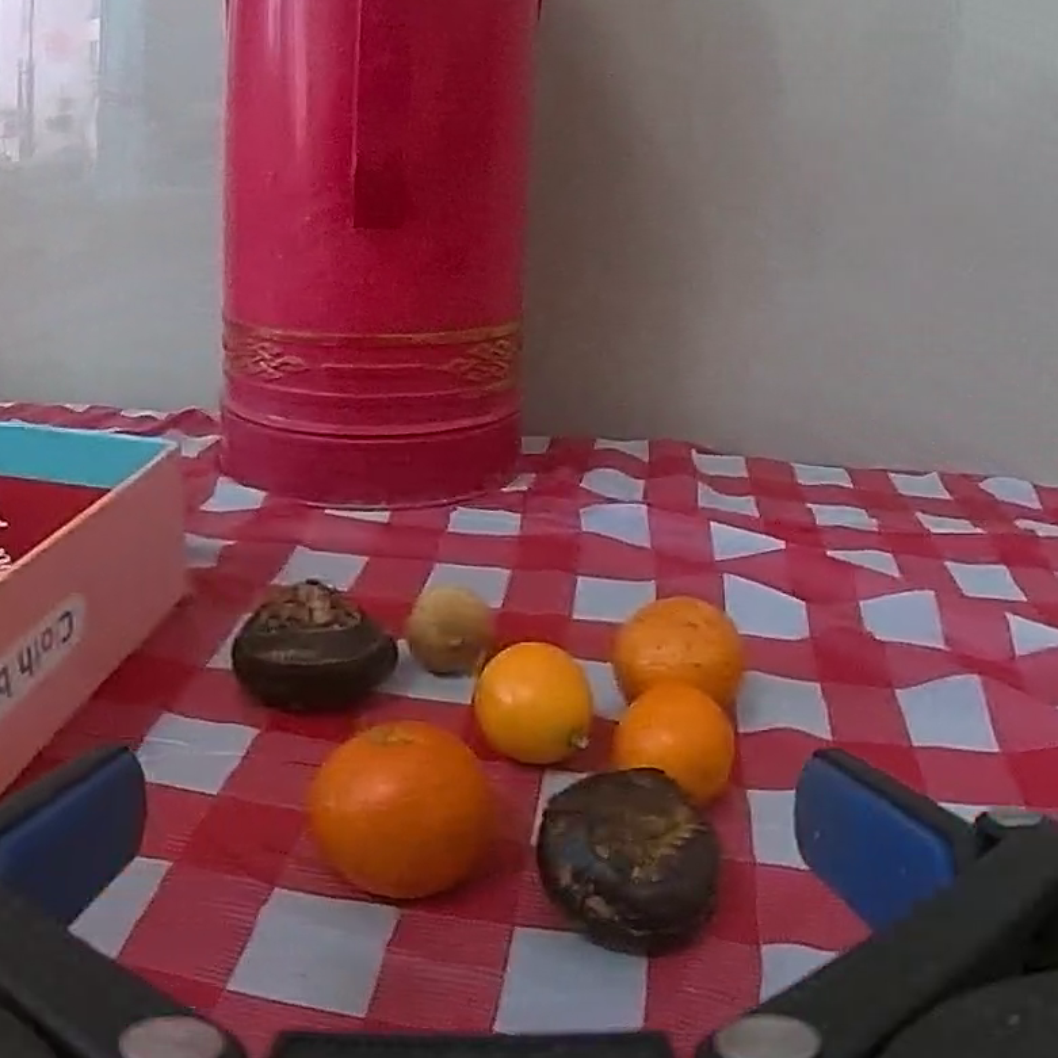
- The small tan fruit or the tall red thermos, which one's closer? Answer in JSON.
- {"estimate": "small tan fruit"}
- How wide does the small tan fruit measure? (Unit: cm) Answer in JSON.
- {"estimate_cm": 2.8}
